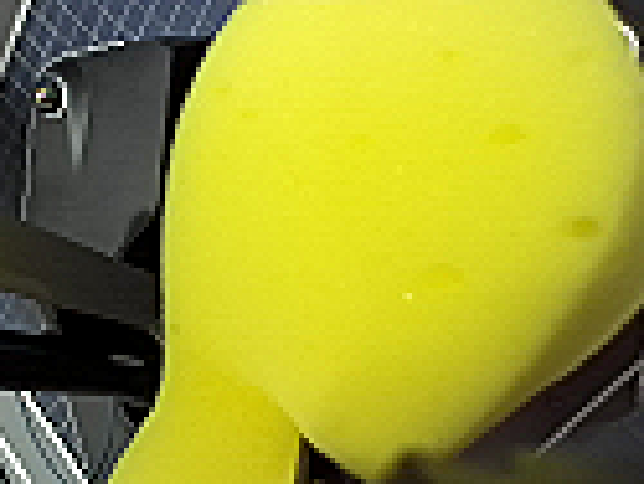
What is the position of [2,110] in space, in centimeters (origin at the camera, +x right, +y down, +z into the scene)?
(-77.5, -32.1, 101.2)

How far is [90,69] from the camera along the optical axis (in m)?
0.509

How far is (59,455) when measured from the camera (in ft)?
3.339

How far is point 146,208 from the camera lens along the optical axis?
46.7cm

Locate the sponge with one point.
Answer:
(404, 223)

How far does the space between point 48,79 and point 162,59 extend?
0.167 meters

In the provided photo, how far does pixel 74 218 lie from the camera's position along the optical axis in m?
0.519

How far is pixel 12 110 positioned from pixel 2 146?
0.099 m

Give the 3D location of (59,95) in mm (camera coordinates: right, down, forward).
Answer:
(-317, -178, 512)

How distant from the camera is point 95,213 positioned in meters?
0.504

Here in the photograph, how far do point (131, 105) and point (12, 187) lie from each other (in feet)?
2.531

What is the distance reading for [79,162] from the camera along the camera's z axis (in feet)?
1.699

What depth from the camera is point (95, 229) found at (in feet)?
1.648

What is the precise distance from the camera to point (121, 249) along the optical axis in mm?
472
